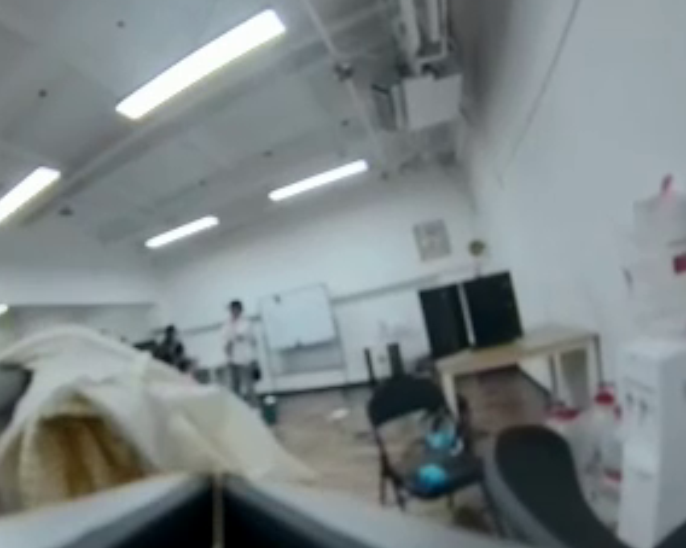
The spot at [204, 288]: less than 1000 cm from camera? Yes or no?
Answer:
Yes.
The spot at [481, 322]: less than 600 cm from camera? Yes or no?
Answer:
Yes.
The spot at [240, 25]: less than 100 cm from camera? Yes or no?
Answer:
No.
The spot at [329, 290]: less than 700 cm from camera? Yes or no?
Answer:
Yes.
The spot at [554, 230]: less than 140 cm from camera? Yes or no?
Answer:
No.
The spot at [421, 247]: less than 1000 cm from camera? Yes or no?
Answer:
Yes.
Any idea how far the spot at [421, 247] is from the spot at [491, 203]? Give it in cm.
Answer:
136 cm.
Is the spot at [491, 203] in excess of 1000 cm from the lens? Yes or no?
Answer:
No.
